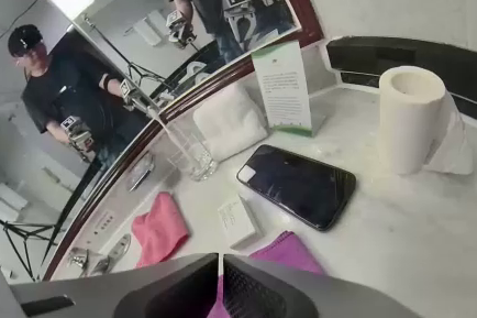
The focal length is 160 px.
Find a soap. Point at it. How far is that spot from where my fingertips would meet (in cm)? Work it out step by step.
Where the fingertips would meet: pixel (212, 247), depth ≈ 10.7 cm
Soap: pixel (235, 222), depth ≈ 21.5 cm
Ahead = object depth − fingertip depth = 21.5 − 10.7 = 10.8 cm
Right of the fingertips ≈ 2.4 cm
Down from the fingertips ≈ 1.9 cm
Straight-line distance = √(ahead² + right² + down²) = √(10.8² + 2.4² + 1.9²) = 11.2 cm
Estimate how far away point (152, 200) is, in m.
0.434
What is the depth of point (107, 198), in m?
0.406
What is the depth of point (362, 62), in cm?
19.4
